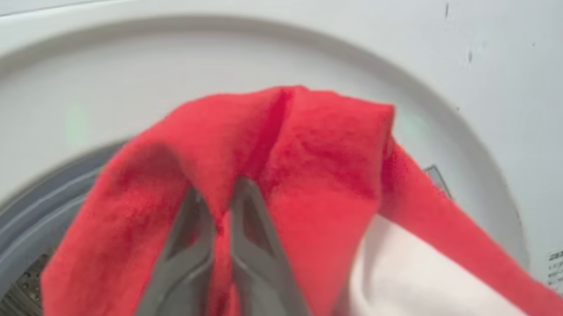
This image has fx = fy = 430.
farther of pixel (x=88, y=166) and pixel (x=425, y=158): pixel (x=425, y=158)
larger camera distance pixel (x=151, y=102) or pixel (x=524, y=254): pixel (x=524, y=254)
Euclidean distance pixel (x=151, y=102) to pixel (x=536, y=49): 9.1 inches
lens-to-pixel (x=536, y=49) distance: 11.0 inches
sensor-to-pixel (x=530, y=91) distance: 11.2 inches
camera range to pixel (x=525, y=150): 11.6 inches
